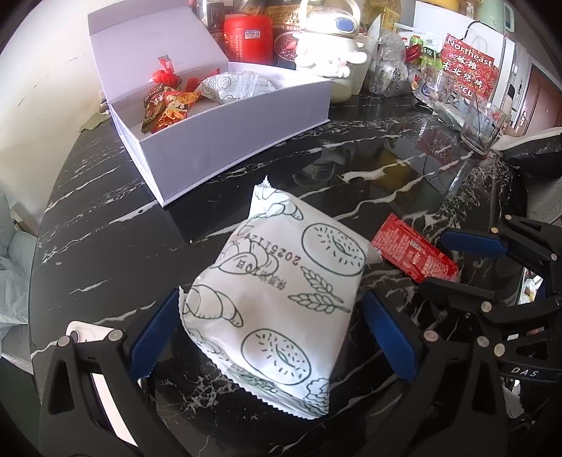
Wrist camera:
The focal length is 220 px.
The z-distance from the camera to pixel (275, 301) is 7 cm.
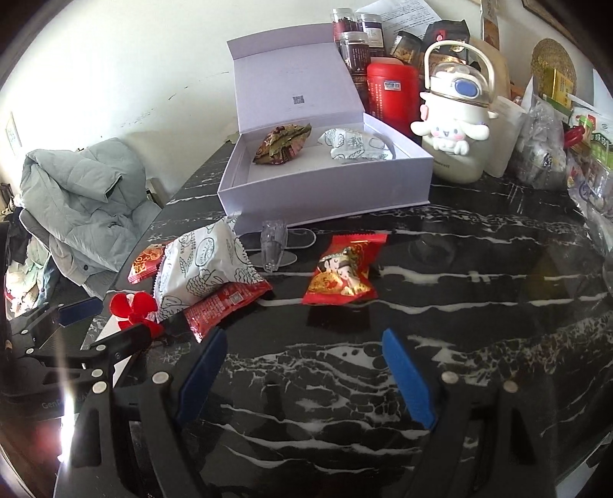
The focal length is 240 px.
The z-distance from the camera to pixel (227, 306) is 18 cm.
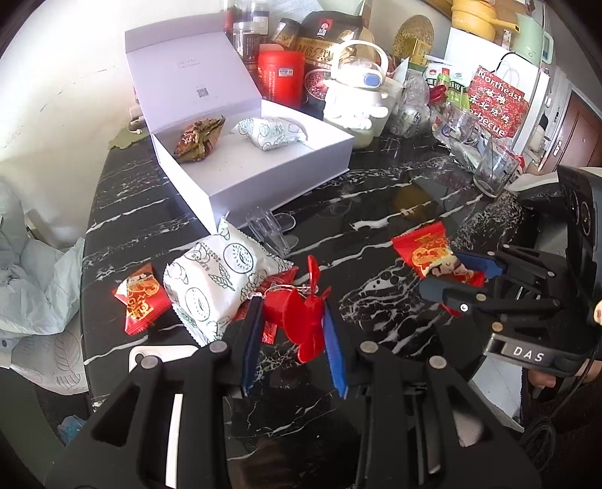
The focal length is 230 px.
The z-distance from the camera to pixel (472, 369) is 15 cm.
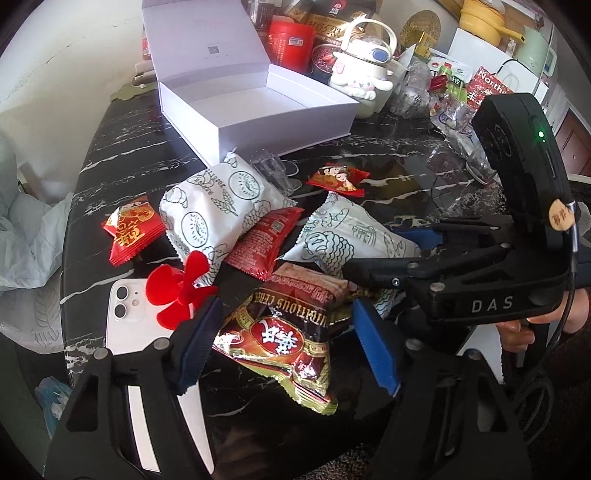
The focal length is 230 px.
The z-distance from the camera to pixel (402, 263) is 11 cm.
